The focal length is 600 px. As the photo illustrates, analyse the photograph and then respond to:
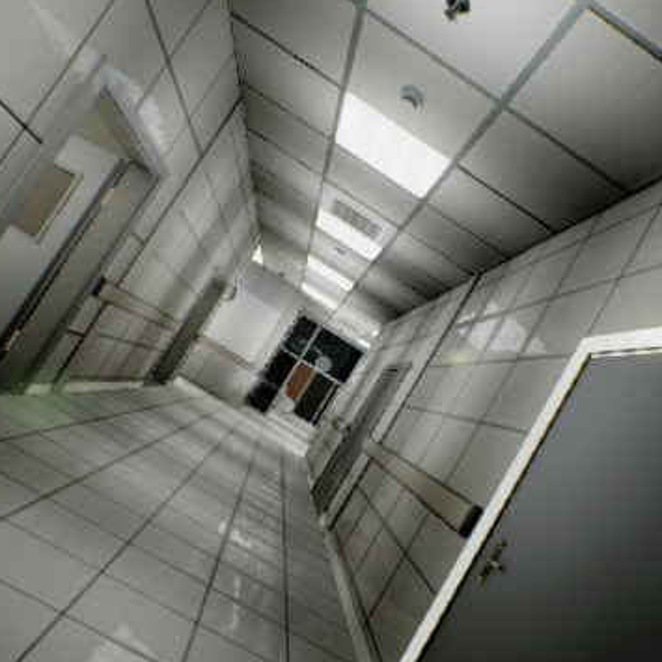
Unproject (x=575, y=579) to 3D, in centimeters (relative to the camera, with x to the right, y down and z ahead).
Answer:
(87, 88, 202)

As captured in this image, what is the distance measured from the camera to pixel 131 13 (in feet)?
11.4

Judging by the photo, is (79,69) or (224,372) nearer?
(79,69)

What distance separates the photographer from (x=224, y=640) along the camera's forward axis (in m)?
2.75

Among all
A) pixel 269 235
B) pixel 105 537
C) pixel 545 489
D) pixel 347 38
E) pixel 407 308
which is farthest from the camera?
pixel 269 235

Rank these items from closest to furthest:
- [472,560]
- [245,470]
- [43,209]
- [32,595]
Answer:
[32,595] → [472,560] → [43,209] → [245,470]

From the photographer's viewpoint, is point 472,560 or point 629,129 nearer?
point 472,560

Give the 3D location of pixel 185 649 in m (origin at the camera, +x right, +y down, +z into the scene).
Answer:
(-0.61, 1.36, 2.49)

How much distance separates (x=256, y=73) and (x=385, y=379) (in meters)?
4.47

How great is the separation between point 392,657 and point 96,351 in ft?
14.5

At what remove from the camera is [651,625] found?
1588 mm

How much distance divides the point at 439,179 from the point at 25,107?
3130mm

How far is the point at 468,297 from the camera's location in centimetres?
644

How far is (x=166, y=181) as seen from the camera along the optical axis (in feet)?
17.7

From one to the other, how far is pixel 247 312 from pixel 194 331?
4.12 metres

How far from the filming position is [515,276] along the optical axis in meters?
5.15

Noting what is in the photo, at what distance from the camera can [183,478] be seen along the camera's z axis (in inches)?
208

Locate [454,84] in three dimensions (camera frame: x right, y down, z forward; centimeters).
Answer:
(78, -151, 376)

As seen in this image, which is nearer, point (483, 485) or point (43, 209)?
point (483, 485)

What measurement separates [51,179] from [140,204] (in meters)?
1.67

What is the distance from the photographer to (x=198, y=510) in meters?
4.59

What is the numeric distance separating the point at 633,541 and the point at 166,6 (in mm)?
3788

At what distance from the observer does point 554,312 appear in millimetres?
3776
